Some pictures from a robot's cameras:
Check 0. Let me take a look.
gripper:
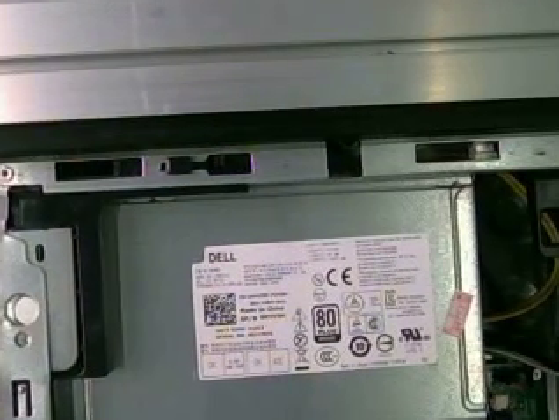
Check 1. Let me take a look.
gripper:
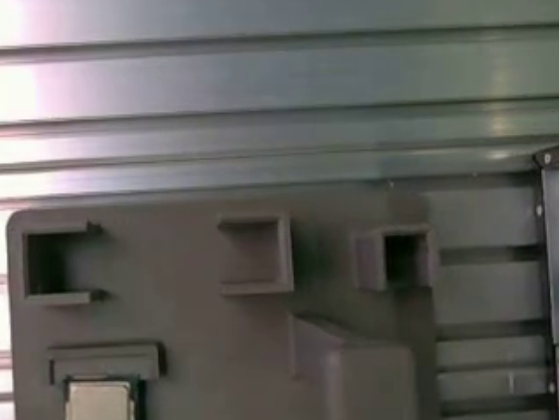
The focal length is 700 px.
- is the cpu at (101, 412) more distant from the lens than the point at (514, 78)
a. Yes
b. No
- b. No
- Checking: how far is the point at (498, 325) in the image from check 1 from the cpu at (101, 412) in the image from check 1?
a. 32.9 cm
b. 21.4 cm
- b. 21.4 cm
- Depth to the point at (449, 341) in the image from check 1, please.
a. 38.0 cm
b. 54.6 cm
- a. 38.0 cm
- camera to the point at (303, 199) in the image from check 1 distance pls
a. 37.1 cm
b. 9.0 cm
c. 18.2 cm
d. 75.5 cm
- a. 37.1 cm
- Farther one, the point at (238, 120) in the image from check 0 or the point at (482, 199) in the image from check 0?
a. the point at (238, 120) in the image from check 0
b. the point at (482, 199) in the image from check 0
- b. the point at (482, 199) in the image from check 0
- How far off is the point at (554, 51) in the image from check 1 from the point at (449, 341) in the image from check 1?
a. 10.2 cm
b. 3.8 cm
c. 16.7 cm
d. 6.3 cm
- c. 16.7 cm
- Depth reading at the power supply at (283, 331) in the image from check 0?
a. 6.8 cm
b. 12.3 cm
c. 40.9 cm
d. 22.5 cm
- d. 22.5 cm
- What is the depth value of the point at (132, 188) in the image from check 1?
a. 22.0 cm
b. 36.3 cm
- b. 36.3 cm
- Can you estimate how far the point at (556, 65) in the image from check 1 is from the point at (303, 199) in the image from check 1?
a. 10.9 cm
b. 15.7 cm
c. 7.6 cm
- b. 15.7 cm
